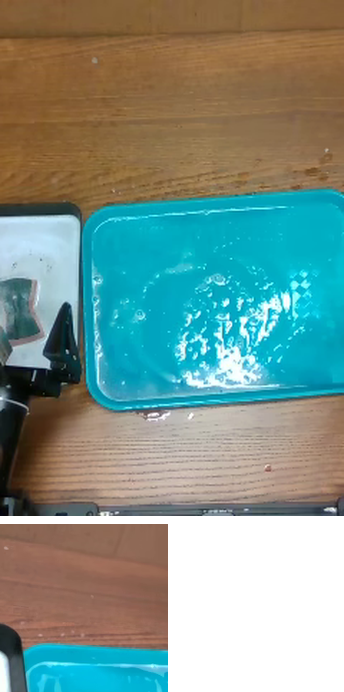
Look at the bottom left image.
Q: Tell me: the point at (2, 648) or the point at (158, 651), which is nearer the camera?
A: The point at (2, 648).
Q: Compare the depth of the point at (82, 533) and the point at (8, 591). Which is farther?
A: The point at (82, 533).
Q: farther from camera: the point at (70, 684) or the point at (35, 537)?
A: The point at (35, 537).
Q: Distance between the point at (158, 651) and the point at (53, 605) please
A: 0.156 m.
